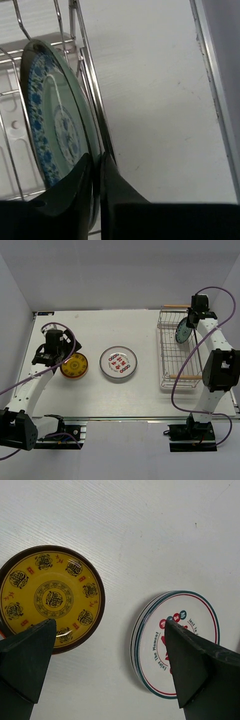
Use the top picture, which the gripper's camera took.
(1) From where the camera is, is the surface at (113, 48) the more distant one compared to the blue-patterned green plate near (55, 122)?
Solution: Yes
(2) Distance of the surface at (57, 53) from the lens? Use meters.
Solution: 0.148 m
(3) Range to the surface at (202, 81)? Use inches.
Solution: 12.7 in
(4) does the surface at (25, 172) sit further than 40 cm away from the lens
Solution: No
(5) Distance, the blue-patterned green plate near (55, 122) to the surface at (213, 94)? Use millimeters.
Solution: 220 mm
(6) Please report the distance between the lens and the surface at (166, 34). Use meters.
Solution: 0.311 m
